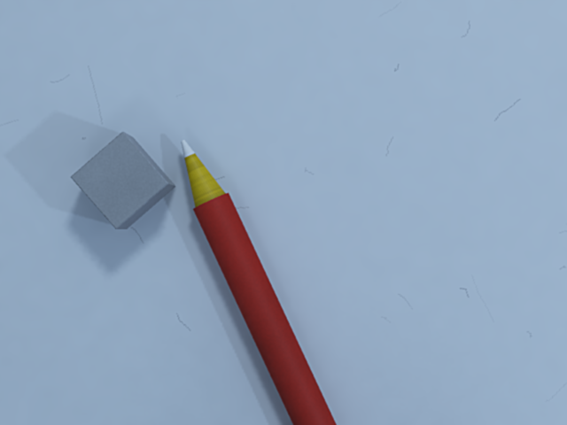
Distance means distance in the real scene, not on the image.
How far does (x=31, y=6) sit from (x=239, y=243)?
11.4cm

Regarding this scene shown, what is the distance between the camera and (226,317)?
348 mm

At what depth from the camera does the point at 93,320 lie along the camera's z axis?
348mm

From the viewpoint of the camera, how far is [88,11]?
13.76 inches

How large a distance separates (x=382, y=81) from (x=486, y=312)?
0.091m

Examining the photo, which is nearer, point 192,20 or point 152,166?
point 152,166

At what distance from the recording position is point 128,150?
32.5 centimetres

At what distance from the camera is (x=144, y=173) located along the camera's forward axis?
0.325 metres

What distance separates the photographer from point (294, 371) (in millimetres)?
334

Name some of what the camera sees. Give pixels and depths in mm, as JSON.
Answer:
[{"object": "block", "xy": [123, 181], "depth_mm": 325}]

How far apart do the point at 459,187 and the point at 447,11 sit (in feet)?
0.208

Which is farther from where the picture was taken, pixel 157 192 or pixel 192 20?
pixel 192 20

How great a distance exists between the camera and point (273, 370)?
33.6cm

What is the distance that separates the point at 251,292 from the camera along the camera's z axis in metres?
0.334

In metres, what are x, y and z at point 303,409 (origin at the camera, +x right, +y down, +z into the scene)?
(0.007, 0.068, 0.334)

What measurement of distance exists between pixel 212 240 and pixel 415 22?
107 millimetres

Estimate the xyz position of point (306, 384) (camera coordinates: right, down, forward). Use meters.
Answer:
(0.008, 0.059, 0.335)
